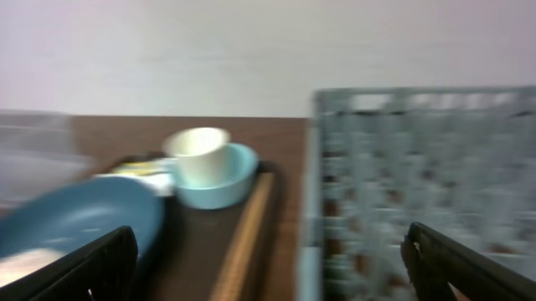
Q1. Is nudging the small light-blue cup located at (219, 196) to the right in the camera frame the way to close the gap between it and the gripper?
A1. yes

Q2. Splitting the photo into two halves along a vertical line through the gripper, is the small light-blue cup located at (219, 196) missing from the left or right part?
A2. right

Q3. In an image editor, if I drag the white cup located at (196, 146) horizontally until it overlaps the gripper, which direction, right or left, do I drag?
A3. right

